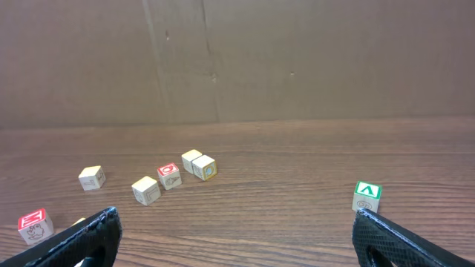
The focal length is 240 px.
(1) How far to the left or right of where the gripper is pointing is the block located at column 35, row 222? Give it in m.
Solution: left by 0.277 m
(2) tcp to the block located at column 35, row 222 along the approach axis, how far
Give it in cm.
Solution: 17.3 cm
